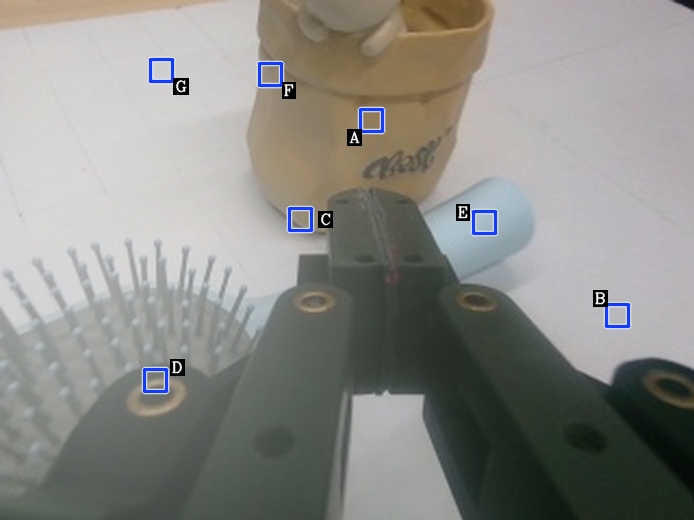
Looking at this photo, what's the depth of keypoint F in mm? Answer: 156
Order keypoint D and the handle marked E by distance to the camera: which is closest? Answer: keypoint D
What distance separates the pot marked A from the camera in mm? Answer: 148
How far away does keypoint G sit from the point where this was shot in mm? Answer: 253
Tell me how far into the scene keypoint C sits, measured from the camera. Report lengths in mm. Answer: 179
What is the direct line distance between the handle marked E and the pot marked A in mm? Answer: 53
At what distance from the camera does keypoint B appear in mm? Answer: 178
